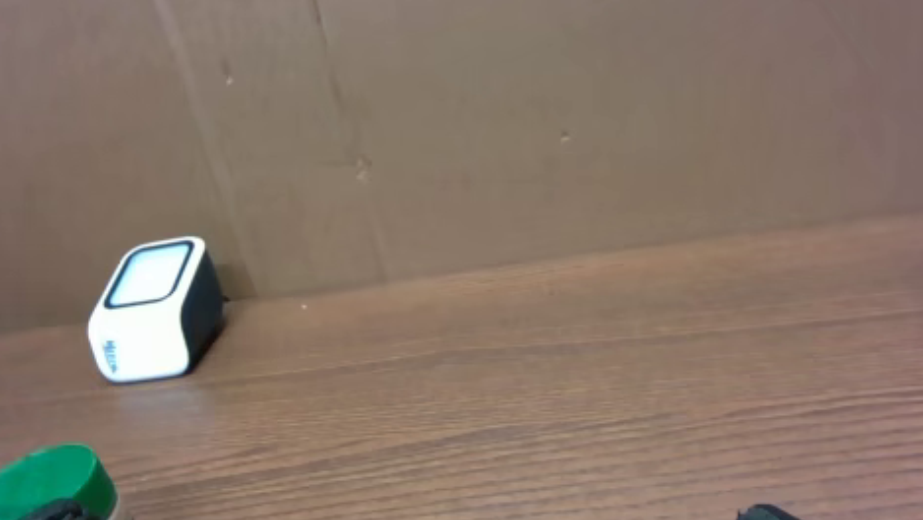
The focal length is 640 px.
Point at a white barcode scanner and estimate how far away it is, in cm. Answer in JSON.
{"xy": [156, 322], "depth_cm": 54.3}
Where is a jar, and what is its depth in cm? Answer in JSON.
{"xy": [61, 471], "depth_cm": 31.1}
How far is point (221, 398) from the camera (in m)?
0.515
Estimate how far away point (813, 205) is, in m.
0.566
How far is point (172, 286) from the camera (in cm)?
56.9
